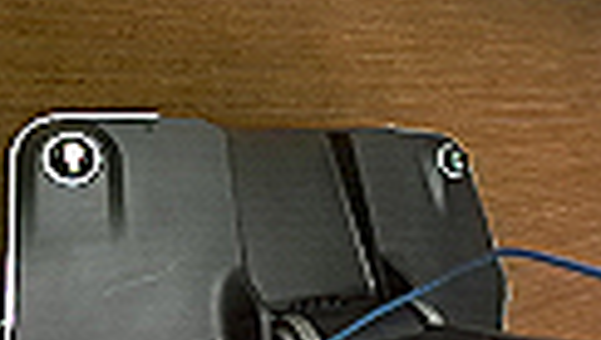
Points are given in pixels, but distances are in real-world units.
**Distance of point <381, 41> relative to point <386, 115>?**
Approx. 270 mm.

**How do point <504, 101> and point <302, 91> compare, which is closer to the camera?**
Point <302, 91>.

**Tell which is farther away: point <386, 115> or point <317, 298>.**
Point <386, 115>.

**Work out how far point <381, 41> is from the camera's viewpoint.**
Approx. 1005 mm.

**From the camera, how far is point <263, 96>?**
Approx. 729 mm.

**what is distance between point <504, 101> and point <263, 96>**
Approx. 674 mm.

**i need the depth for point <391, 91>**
Approx. 870 mm.

